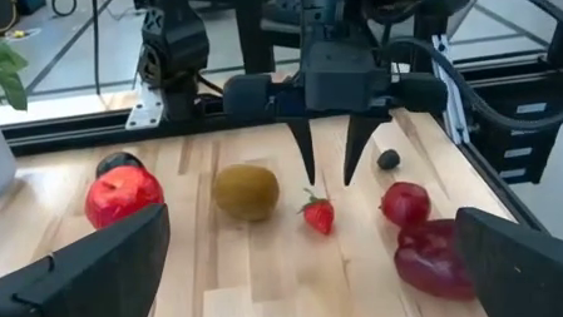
(1) Looking at this photo, what's the depth of the small dark berry at 386,158?
Solution: approx. 495 mm
(2) Estimate the distance from the camera to the point at 23,19.
Solution: approx. 4141 mm
(3) Tell me how much more distant the kiwi at 246,191 is than the point at 8,287.
Solution: approx. 360 mm
(4) From where the camera stands, is the point at 36,241 or the point at 69,127 closer?
Solution: the point at 36,241
(5) I'd like to know which is nearer the camera: the point at 183,103 or the point at 5,286.
Solution: the point at 5,286
